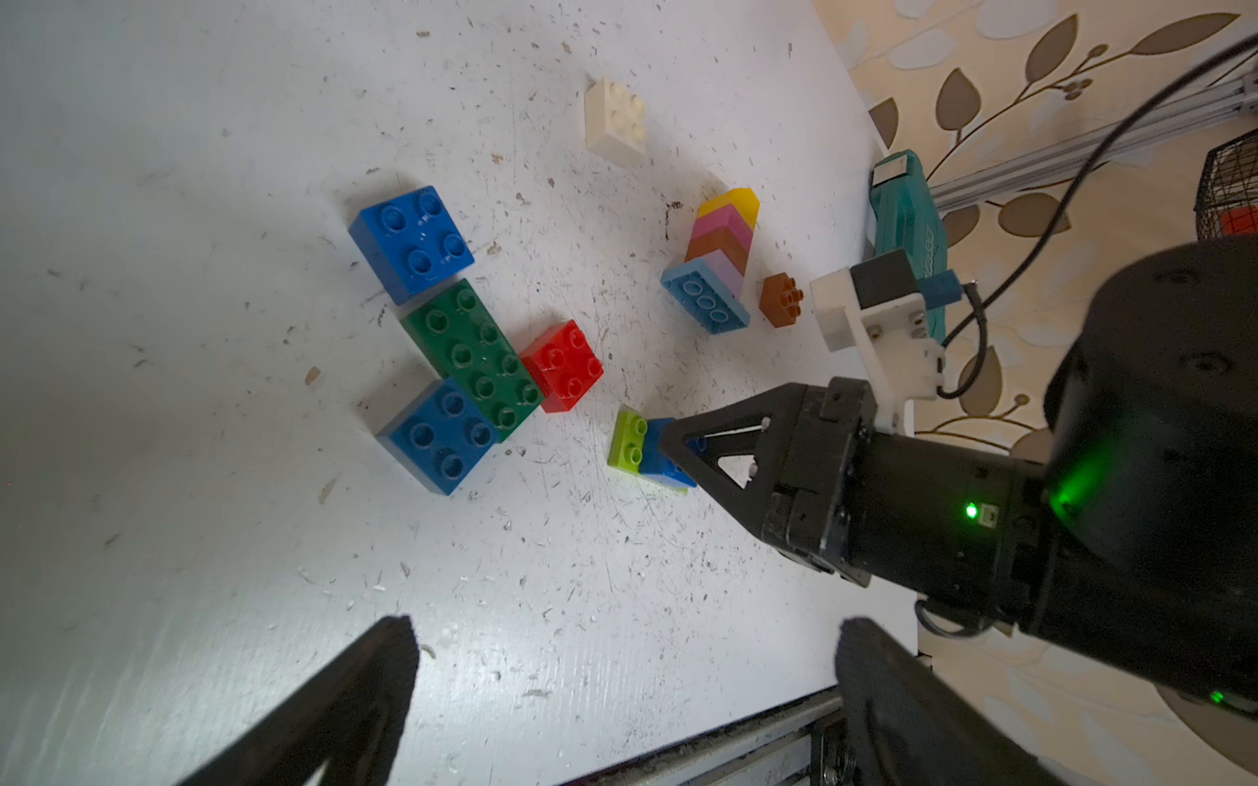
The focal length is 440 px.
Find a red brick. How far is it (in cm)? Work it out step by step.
Position in the image: (562, 364)
Opposite edges: (542, 335), (580, 399)
Apparent span = sqrt((580 - 542)^2 + (399 - 335)^2) = 74 px
Real span: about 3.4 cm
Depth = focal length * real span / apparent span = 440 * 3.4 / 74 = 20.2 cm
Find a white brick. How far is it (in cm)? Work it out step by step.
Position in the image: (614, 123)
Opposite edges: (584, 124), (644, 123)
Apparent span = sqrt((644 - 584)^2 + (124 - 123)^2) = 60 px
Real span: about 3.5 cm
Depth = focal length * real span / apparent span = 440 * 3.5 / 60 = 25.7 cm
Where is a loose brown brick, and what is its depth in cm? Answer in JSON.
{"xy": [781, 300], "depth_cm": 37.5}
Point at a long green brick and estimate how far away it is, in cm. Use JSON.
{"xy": [474, 357], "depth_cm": 18.9}
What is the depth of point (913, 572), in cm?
16.3
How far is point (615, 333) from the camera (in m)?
0.262
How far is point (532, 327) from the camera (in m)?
0.222
